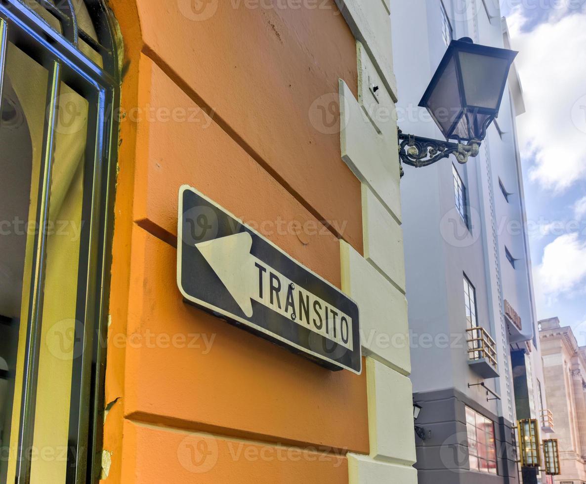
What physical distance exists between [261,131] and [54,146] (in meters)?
1.14

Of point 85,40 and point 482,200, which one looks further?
point 482,200

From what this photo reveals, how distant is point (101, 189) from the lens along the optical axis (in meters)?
2.20

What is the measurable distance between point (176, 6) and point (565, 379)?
42.7m

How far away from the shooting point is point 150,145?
2.21 m

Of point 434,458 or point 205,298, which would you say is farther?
point 434,458

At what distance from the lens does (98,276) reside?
83.0 inches

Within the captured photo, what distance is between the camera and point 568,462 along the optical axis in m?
36.6

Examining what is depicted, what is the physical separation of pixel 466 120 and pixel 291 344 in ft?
10.4

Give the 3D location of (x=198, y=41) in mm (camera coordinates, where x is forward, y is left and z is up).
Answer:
(2668, 394, 839)

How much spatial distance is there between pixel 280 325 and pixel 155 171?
2.85 ft

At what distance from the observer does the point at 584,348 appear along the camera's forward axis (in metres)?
48.3

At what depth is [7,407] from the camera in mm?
2074

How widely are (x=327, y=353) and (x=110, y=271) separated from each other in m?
1.33

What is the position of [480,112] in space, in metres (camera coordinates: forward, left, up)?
(5.13, -1.51, 1.04)

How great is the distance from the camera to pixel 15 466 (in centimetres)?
197

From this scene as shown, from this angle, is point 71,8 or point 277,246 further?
point 277,246

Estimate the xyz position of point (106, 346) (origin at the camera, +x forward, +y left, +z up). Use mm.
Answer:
(2045, 597, -335)

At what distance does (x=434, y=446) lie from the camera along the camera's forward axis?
1248 cm

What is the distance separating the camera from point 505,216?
73.8ft

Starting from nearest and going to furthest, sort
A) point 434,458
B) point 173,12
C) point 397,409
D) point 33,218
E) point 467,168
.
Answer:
point 33,218
point 173,12
point 397,409
point 434,458
point 467,168

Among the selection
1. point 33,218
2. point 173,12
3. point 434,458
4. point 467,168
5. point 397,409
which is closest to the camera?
point 33,218

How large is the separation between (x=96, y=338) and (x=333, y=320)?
1.42 metres
